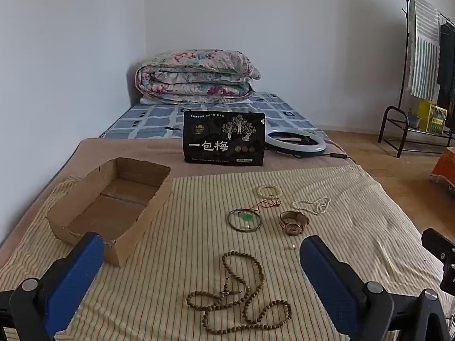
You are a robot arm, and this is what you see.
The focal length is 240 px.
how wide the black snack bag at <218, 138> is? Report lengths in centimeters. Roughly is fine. roughly 15 cm
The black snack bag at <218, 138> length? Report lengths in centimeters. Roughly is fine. I'd say 23 cm.
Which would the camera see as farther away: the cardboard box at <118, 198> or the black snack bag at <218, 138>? The black snack bag, it's more distant.
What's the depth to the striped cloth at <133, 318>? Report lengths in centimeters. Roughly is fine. 28 cm or so.
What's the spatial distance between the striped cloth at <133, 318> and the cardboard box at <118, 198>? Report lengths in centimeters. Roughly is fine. Best guess: 30 cm.
